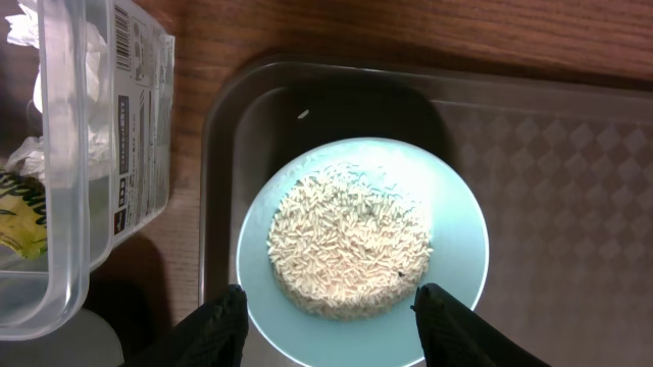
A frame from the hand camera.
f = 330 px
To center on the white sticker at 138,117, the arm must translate left.
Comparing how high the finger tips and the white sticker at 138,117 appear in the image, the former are lower.
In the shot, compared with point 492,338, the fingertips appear higher.
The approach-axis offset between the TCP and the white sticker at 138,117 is 7 cm.
